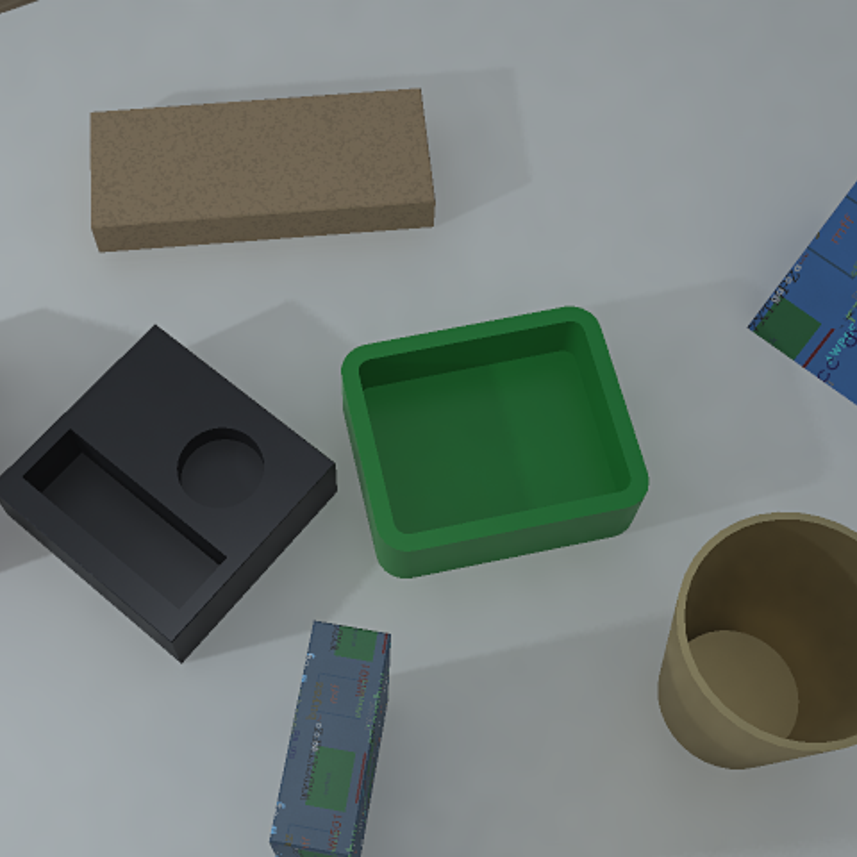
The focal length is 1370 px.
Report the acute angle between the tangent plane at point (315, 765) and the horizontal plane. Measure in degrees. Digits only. 0
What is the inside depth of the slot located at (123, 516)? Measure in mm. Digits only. 27
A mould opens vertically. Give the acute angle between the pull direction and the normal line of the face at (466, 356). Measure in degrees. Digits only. 90
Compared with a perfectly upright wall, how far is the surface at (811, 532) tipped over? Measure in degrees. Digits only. 8
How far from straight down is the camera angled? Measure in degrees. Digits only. 24
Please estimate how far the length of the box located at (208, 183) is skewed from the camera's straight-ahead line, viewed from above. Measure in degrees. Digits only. 79
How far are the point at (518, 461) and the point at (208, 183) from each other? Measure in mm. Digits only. 208
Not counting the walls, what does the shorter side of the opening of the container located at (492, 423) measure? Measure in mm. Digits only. 86
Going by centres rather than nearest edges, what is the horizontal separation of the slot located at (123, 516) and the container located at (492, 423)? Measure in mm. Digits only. 168
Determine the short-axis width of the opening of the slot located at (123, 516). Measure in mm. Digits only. 30
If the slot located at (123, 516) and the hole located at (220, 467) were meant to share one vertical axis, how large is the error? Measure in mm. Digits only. 48
